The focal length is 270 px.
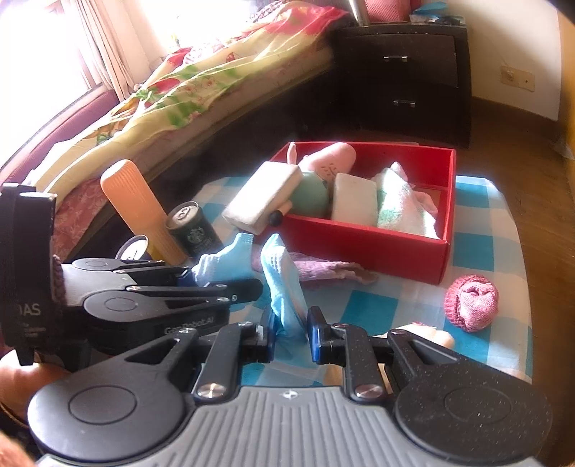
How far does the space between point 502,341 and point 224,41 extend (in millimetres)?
1567

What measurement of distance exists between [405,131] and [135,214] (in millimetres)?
1028

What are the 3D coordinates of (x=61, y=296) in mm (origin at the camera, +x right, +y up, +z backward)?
(-121, -25, -102)

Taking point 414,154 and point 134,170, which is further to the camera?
point 414,154

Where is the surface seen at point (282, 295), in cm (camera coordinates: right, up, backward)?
(-0.3, -2.0, -11.4)

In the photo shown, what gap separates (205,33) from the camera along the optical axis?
1.44m

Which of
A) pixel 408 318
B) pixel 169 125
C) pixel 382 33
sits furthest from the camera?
pixel 382 33

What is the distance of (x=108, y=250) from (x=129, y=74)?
273.5 cm

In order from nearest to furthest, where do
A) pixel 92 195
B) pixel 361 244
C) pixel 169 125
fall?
pixel 361 244, pixel 92 195, pixel 169 125

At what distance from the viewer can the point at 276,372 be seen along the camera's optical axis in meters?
0.26

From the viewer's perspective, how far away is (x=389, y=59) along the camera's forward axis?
74.1cm

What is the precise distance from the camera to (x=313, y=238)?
0.32 m

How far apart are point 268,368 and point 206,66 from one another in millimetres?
975

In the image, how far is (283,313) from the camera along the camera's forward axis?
10.9 cm

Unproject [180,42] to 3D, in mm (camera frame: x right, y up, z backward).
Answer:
(-946, 1789, -1661)

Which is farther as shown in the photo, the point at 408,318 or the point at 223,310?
the point at 408,318

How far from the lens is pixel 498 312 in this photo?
21.5 centimetres

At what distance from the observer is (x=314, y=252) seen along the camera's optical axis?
339 millimetres

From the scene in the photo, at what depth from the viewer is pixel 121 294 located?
133mm

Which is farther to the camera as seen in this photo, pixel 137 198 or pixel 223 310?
pixel 137 198

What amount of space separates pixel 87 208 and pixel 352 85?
1.03 metres

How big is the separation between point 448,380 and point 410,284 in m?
0.24

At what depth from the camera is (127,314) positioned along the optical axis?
0.11 m
